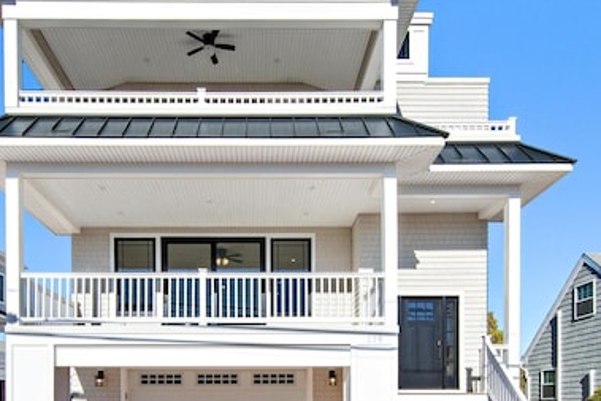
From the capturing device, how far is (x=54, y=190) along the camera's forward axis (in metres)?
12.9

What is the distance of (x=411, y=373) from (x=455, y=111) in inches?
217

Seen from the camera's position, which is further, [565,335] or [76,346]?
[565,335]

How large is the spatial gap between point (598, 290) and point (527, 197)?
7.40 meters

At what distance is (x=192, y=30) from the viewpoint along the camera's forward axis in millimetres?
13924

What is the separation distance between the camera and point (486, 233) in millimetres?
15425

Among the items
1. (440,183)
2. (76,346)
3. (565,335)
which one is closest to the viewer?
(76,346)

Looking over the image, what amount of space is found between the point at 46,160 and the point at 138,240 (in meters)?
3.83

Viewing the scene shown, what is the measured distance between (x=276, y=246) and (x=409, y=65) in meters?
4.96

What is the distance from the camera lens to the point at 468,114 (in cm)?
1635

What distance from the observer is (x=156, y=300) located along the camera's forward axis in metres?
12.1

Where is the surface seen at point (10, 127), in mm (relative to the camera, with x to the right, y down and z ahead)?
(-4566, -1149, 11847)

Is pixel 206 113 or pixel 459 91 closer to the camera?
pixel 206 113

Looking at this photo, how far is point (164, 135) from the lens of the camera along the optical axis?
11792mm

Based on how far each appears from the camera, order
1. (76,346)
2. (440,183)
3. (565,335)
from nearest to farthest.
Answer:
(76,346) < (440,183) < (565,335)

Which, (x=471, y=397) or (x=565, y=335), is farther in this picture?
(x=565, y=335)

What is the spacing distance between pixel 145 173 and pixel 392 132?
398 cm

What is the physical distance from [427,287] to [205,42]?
6.34 meters

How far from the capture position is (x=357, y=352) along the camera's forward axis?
11.9m

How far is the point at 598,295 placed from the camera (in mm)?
20769

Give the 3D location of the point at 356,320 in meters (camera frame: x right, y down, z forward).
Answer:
(0.87, 1.89, 12.09)

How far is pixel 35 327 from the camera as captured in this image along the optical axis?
11746 mm

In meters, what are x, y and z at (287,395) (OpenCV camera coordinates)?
(-0.25, 3.72, 14.62)
